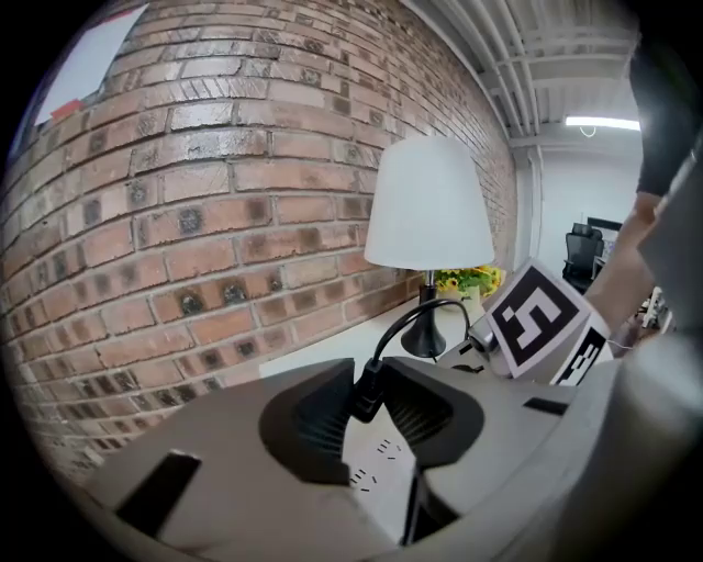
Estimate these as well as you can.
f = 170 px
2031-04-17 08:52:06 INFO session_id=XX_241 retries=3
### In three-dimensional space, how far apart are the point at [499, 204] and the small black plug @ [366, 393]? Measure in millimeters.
around 1822 mm

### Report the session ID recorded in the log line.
The session ID is XX_241.

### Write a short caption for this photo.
Gripper holding a black plug above a white power strip

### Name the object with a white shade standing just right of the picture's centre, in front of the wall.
It is a table lamp.

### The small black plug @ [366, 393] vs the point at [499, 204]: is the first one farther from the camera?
no

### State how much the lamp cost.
Can't tell from the photo.

